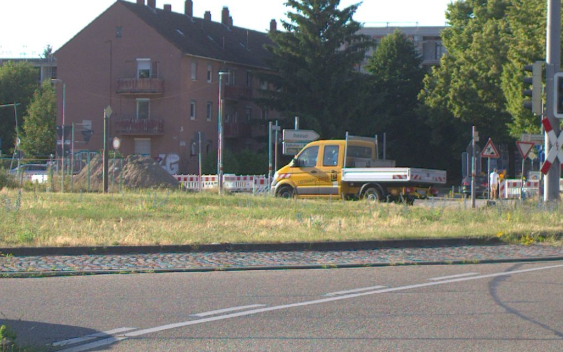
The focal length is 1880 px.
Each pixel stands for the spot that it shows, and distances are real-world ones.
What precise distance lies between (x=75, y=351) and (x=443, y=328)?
4080 mm

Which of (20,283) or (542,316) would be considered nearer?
(542,316)

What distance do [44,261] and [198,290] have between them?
3272 mm

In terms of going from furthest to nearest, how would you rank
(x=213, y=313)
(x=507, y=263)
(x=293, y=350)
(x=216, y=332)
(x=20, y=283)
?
(x=507, y=263) → (x=20, y=283) → (x=213, y=313) → (x=216, y=332) → (x=293, y=350)

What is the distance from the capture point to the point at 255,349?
1427 cm

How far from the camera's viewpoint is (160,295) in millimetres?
18511

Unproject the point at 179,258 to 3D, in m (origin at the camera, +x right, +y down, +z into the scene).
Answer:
(-1.25, 1.01, 23.15)

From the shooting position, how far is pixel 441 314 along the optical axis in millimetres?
17513

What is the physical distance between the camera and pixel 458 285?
69.7ft

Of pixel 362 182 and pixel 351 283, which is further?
pixel 362 182

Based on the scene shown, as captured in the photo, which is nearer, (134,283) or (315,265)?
(134,283)

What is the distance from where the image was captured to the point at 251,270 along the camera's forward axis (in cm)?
2228

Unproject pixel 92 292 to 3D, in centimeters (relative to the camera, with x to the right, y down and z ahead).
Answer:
(-189, 116, 1879)

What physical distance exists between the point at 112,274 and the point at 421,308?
4467 millimetres

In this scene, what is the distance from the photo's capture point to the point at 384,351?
14424mm

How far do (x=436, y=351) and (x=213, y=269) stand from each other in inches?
301

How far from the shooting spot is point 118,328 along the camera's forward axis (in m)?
15.2

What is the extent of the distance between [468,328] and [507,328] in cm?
38

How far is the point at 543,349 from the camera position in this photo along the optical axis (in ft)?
49.6

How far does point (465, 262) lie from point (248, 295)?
20.9ft

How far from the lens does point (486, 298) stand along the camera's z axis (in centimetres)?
1971

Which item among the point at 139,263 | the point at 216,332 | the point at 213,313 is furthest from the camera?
the point at 139,263

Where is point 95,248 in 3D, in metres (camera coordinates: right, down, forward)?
(-2.31, 0.89, 23.23)
